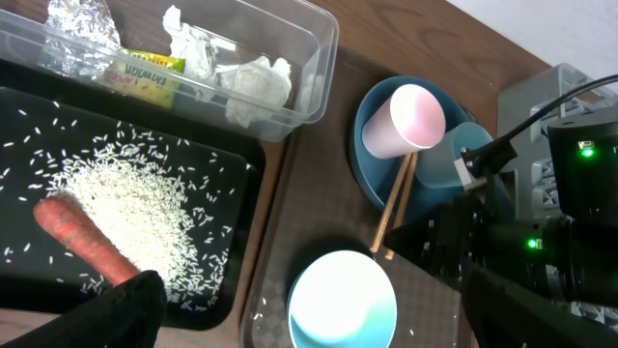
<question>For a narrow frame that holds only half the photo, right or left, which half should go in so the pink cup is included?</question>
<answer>Right</answer>
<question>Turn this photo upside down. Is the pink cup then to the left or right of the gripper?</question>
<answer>Left</answer>
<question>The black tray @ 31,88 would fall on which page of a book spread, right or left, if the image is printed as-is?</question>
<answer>Left</answer>
